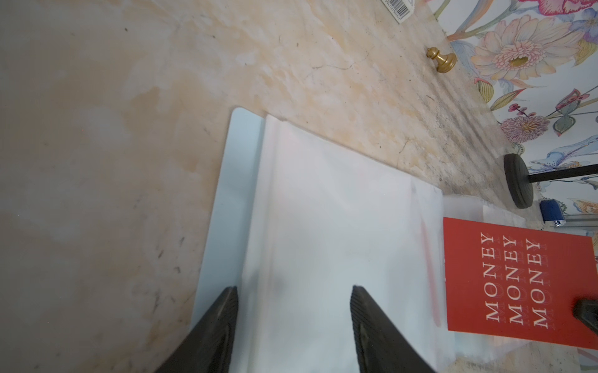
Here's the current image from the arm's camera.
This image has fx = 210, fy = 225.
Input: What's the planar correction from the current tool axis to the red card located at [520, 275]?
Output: right by 0.211 metres, then down by 0.074 metres
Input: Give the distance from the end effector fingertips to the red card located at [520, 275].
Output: about 0.236 metres
